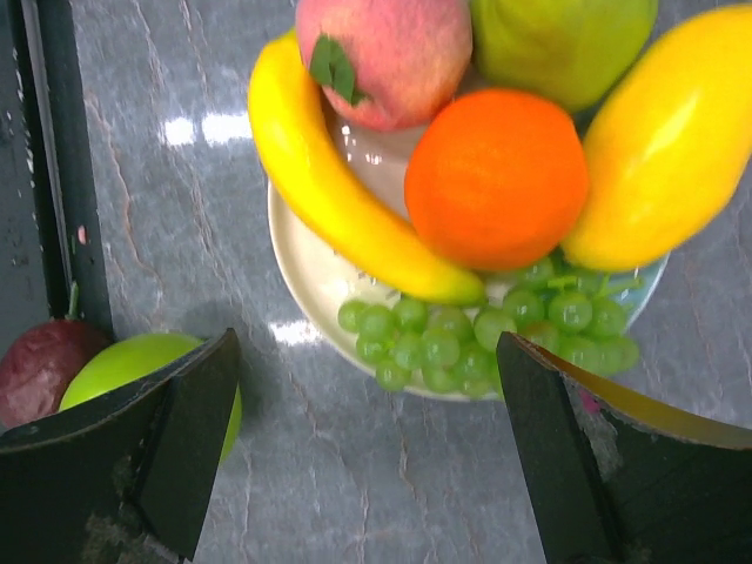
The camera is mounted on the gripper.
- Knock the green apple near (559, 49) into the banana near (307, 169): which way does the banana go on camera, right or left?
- Left.
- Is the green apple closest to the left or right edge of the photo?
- Right.
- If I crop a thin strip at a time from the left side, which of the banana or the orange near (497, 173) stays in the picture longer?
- The orange.
